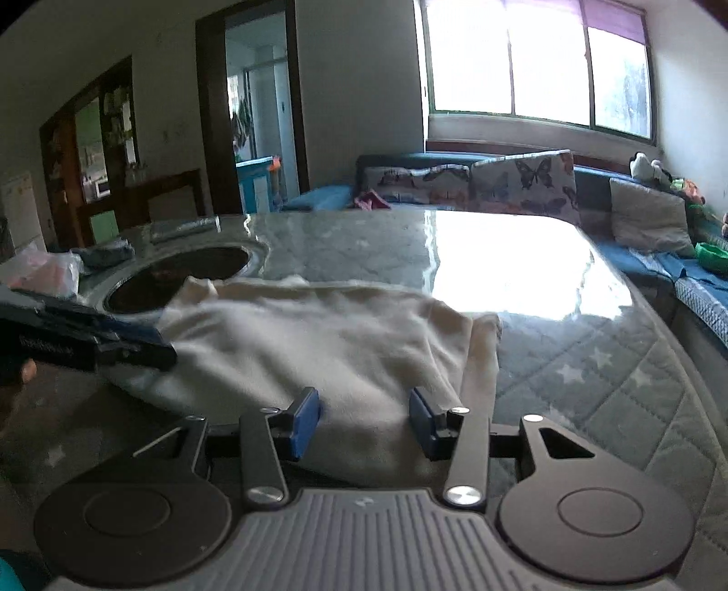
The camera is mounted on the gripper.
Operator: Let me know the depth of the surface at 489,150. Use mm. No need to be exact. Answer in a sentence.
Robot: From where the picture was taken, the surface at 489,150 is about 1876 mm away.
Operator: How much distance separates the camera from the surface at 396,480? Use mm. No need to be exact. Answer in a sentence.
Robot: The photo places the surface at 396,480 at a depth of 119 mm.
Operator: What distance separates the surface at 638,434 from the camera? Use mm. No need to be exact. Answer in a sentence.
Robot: From the lens, the surface at 638,434 is about 142 mm away.
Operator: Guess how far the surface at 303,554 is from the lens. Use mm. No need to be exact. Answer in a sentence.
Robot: From the lens, the surface at 303,554 is about 45 mm away.
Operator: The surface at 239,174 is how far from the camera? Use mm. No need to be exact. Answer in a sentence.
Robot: The surface at 239,174 appears at a camera distance of 2646 mm.
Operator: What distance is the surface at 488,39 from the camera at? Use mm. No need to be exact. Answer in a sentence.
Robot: The surface at 488,39 is at a depth of 1745 mm.
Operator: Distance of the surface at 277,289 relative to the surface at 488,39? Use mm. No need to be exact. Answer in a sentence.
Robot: Measured in 3D, the distance from the surface at 488,39 to the surface at 277,289 is 2717 mm.
